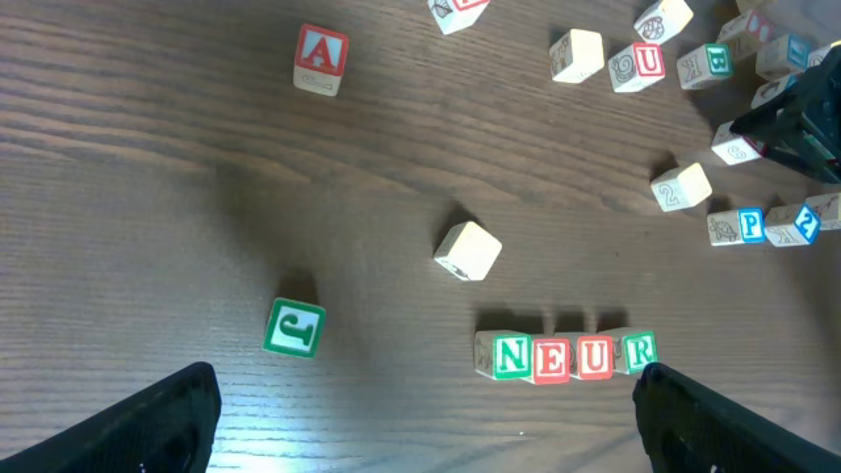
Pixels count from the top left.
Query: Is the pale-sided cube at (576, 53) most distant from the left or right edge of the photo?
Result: left
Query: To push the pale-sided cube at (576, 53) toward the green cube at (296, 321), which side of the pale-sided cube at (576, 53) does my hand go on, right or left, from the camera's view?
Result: right
